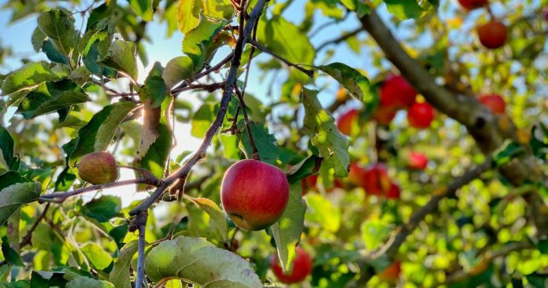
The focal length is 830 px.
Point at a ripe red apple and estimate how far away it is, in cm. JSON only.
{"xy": [254, 194], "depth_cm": 88.2}
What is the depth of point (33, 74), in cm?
91.8
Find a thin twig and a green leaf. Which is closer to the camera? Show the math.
Thin twig: pixel (91, 188), depth ≈ 75.6 cm
Green leaf: pixel (155, 139), depth ≈ 87.5 cm
Comparison: 75.6 < 87.5
Closer: thin twig
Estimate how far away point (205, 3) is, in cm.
109.2
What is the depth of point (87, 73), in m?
0.898
